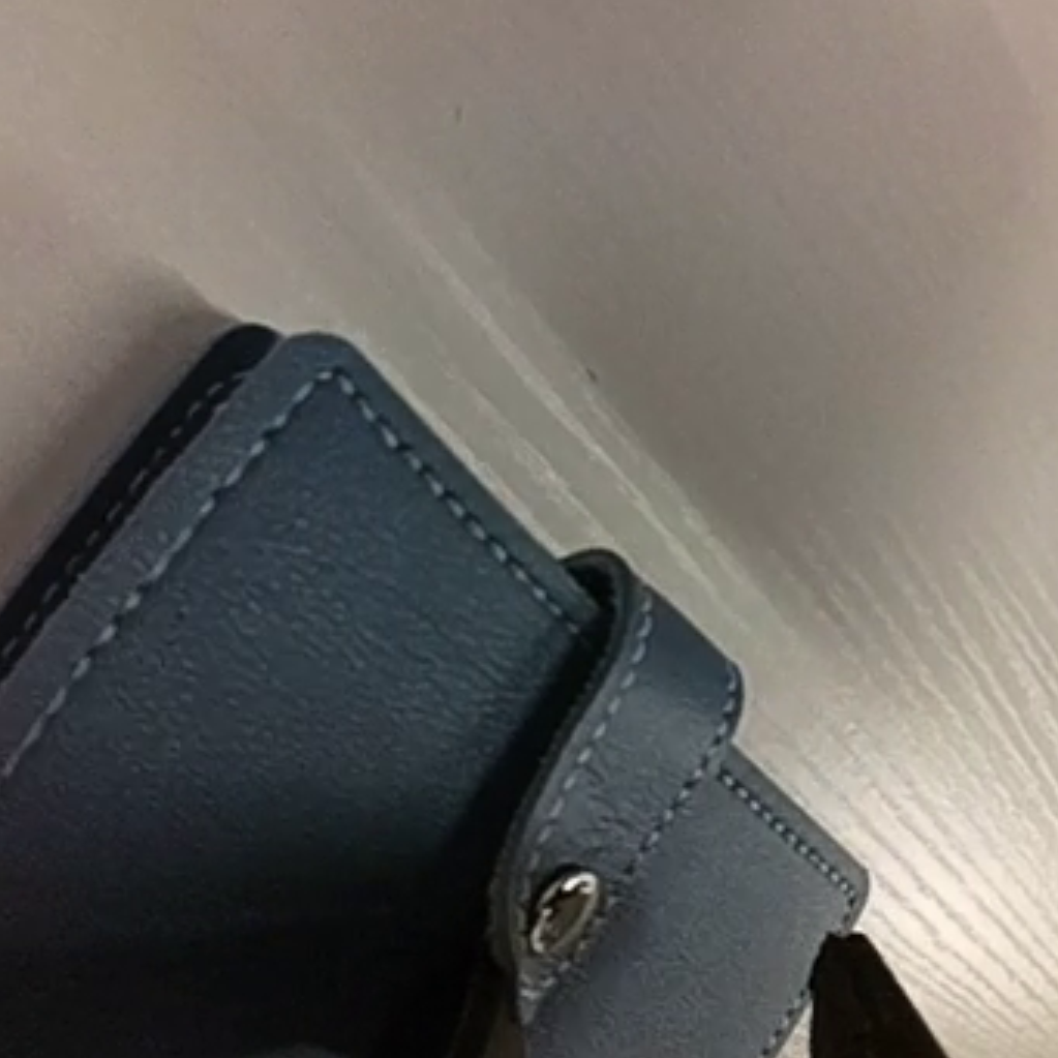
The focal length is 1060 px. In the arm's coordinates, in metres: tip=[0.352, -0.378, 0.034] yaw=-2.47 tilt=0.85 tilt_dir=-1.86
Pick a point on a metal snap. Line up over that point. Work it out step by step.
Metal snap: at (569, 898)
Going straight down, the gripper lands at: (613, 969)
Error right in the picture: about -0.006 m
Error up in the picture: about 0.011 m
Picture right, in the arm's axes = (cos(yaw), sin(yaw)) = (cos(-2.47), sin(-2.47)) = (-0.783, -0.622)
Picture up, in the arm's axes = (-sin(yaw), cos(yaw)) = (0.622, -0.783)
Move = error right * picture right + error up * picture up = -0.006 * (-0.783, -0.622) + 0.011 * (0.622, -0.783) = (0.012, -0.005) m
Goal = tip + move = (0.352, -0.378) + (0.012, -0.005) = (0.364, -0.383) m
Distance to move = sqrt(0.012^2 + (-0.005)^2) = 0.013 m
Lined up to begin with (within 0.02 m)? 0.013 < 0.02, so yes
